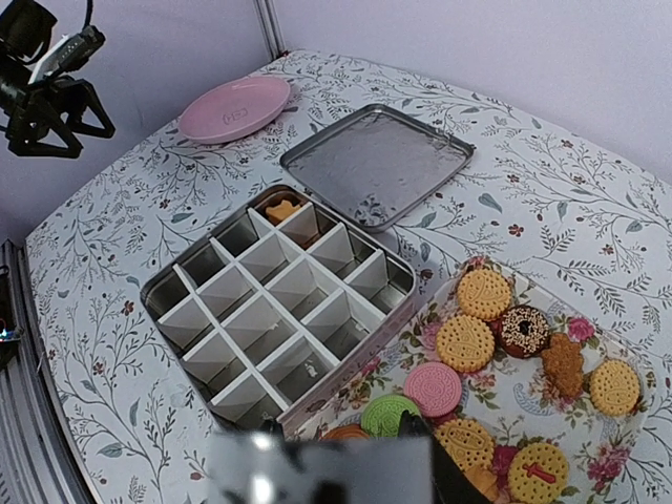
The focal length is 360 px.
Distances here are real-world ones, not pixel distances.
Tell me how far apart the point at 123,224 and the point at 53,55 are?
9.99 inches

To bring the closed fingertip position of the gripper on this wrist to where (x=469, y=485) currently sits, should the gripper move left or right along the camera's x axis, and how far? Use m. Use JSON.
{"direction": "right", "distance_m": 0.025}

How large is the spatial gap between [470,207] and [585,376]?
207 mm

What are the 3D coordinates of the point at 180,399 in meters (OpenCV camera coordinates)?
(-0.140, 0.133, 0.280)

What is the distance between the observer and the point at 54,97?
0.942 feet

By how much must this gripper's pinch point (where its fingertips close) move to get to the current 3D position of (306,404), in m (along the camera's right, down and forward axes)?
(-0.022, 0.051, 0.130)

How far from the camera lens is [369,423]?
238 millimetres

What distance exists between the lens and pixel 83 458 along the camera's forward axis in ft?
0.806

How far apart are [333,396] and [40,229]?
599 millimetres

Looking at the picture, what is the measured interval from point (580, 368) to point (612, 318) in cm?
7.4

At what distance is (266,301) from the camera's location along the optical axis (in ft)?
0.923

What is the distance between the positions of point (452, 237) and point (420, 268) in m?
0.049

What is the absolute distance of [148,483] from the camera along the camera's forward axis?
23.2 cm

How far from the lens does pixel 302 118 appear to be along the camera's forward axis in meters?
0.524

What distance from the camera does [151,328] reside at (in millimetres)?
330

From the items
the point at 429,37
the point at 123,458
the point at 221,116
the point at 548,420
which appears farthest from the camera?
the point at 221,116

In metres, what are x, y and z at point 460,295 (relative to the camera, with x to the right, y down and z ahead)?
(0.103, 0.038, 0.287)

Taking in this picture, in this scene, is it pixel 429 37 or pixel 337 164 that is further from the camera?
pixel 429 37

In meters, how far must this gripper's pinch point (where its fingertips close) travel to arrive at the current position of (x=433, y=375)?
0.180

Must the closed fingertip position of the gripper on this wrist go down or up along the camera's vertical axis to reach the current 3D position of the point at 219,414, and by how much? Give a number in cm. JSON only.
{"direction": "down", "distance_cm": 6.7}

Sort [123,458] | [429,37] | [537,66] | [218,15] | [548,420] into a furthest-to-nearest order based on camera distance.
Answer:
[218,15], [429,37], [537,66], [123,458], [548,420]

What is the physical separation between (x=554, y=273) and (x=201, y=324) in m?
0.333

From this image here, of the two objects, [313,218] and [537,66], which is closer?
[313,218]

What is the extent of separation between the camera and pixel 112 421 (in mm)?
269

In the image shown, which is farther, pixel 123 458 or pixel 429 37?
pixel 429 37

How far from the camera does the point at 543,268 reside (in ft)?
0.993

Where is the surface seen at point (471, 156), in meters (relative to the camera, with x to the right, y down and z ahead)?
(0.166, -0.115, 0.410)
